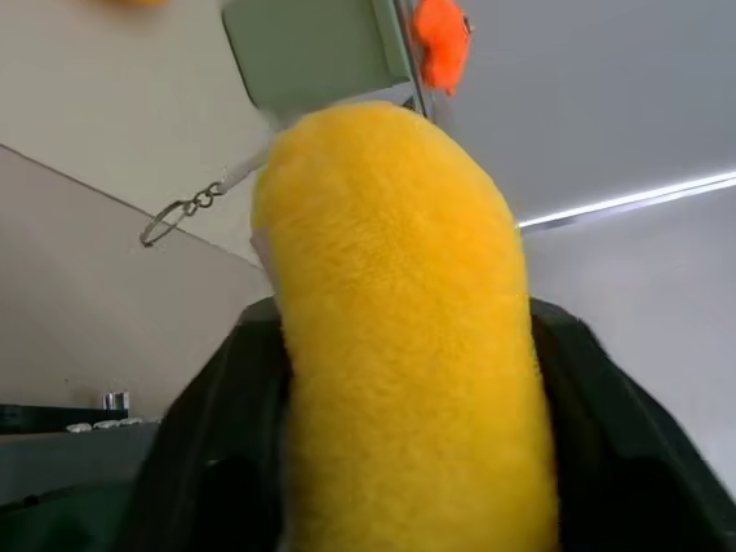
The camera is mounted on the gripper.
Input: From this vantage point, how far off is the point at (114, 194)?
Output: 26.1 cm
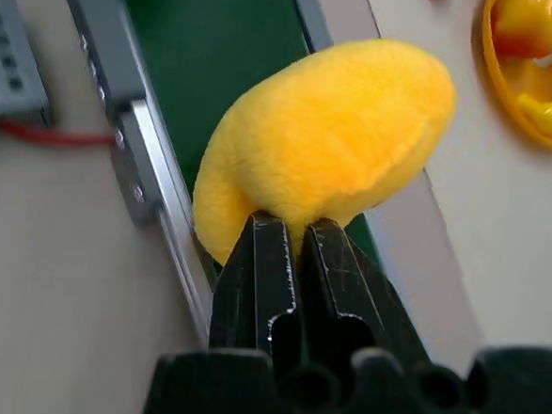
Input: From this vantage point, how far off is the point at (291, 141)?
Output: 8.7 cm
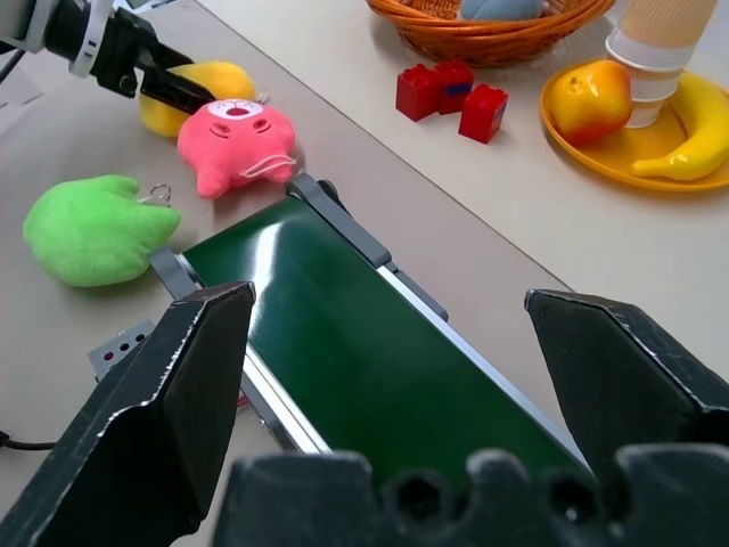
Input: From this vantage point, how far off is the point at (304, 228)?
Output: 27.0 cm
